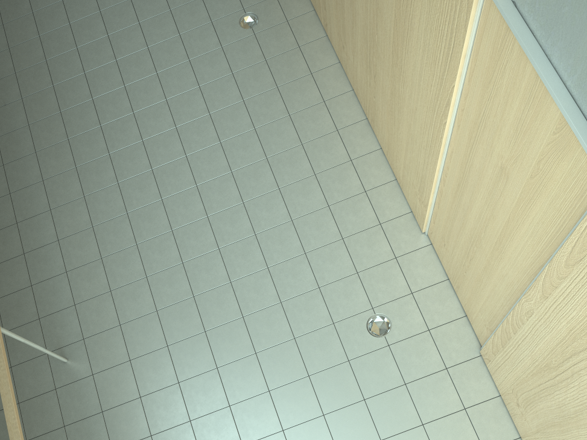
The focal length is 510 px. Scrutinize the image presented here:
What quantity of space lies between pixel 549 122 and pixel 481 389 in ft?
6.68

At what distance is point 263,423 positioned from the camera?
11.7 feet

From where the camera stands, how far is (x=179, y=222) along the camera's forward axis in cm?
455

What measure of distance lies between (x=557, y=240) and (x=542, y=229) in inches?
4.4

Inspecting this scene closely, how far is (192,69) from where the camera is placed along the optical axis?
534 centimetres

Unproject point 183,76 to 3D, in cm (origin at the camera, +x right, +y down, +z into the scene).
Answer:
(-101, -124, 531)

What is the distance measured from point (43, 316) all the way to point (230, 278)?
161 cm

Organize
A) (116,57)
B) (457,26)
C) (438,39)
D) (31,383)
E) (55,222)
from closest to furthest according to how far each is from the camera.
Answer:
(457,26) → (438,39) → (31,383) → (55,222) → (116,57)

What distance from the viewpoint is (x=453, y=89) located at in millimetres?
2957

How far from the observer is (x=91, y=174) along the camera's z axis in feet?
16.1

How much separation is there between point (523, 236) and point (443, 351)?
1343mm

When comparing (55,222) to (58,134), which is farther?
(58,134)

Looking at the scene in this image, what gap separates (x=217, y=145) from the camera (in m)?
4.88

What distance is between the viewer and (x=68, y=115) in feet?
17.3

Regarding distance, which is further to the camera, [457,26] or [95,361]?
[95,361]

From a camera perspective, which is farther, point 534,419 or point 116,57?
point 116,57

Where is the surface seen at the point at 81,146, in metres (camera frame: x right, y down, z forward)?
(-1.92, -0.63, 5.08)

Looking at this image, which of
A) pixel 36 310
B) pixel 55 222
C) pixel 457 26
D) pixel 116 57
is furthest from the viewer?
pixel 116 57

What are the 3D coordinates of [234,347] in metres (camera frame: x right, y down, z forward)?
(-0.46, 0.96, 3.91)

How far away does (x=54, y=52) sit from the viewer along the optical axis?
568 centimetres

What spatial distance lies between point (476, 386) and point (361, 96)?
2.60 meters

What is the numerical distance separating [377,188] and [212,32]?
2.29 metres

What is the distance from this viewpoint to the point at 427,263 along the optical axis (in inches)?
160
